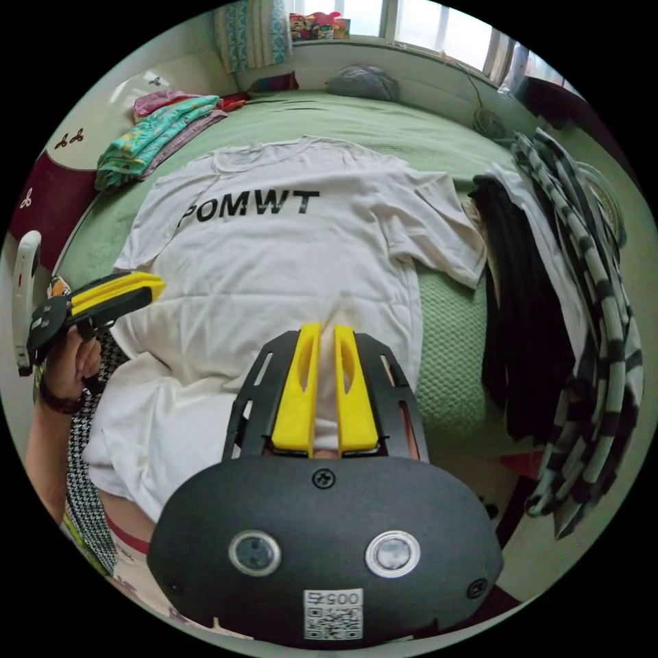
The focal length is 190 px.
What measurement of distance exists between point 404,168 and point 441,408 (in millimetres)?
332

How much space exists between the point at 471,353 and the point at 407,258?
12.3 cm

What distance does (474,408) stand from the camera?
158 mm

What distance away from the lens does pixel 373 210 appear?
0.209m

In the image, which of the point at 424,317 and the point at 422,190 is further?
the point at 422,190

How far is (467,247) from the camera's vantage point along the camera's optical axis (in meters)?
0.200

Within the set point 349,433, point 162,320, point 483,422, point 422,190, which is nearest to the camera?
point 349,433

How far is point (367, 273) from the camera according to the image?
0.191 m

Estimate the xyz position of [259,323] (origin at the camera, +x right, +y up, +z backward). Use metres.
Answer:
(-0.069, 0.009, -0.178)

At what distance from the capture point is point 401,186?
21.1 centimetres

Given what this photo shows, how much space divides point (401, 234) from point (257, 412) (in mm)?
227

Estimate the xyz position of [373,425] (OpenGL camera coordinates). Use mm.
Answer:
(16, -34, -65)

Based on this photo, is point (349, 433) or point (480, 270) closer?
point (349, 433)

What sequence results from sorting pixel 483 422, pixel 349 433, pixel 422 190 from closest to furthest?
pixel 349 433, pixel 483 422, pixel 422 190

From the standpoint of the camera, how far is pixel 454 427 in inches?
6.27

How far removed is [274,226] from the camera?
212 mm

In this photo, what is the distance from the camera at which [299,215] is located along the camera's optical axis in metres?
0.216

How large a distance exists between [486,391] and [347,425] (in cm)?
18.9

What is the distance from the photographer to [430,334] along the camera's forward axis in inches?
6.81

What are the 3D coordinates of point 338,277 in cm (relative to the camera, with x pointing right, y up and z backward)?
(0.7, 5.6, -19.0)

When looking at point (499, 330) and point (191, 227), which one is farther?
point (191, 227)

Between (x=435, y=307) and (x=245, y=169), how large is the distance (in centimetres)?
36.9

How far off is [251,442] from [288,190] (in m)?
0.285
